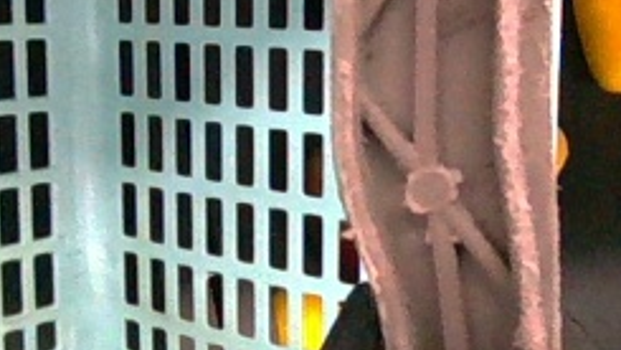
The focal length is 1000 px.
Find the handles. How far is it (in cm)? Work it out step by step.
Pixel: (449, 11)
Edge pixels: (332, 111), (553, 111)
Apparent size = 553 - 332 = 221 px
Real size: about 1.7 cm
Distance from the camera = focal length * real size / apparent size = 1000 * 1.7 / 221 = 7.7 cm
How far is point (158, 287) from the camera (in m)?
0.371
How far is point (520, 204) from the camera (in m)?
0.072
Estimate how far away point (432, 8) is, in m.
0.076
